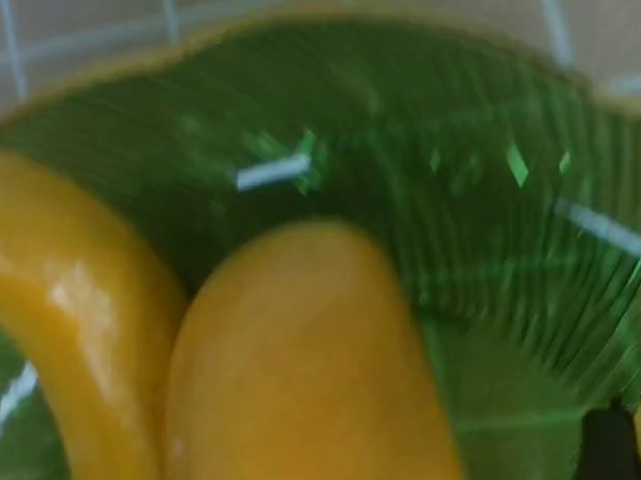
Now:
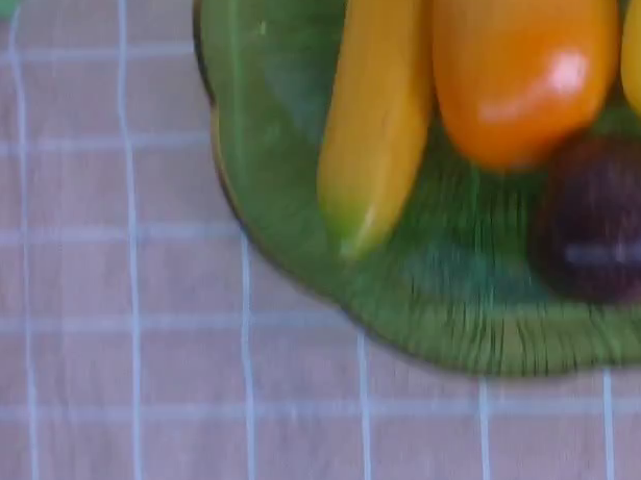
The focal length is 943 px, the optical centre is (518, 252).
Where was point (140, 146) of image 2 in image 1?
out of view
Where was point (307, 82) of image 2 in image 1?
out of view
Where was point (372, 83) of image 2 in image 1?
out of view
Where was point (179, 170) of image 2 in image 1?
out of view
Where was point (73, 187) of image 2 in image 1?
out of view
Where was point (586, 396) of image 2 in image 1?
out of view
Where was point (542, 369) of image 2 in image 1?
out of view
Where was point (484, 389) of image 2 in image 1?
out of view
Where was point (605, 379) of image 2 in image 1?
out of view
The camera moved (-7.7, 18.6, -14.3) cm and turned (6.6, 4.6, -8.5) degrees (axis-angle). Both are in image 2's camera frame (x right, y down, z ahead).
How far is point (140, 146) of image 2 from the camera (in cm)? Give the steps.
Match in image 1: out of view, so can't triangulate
Depth by eye ≈ 41.0 cm
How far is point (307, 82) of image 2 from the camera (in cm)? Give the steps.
Match in image 1: out of view, so can't triangulate
Depth by eye ≈ 37.9 cm
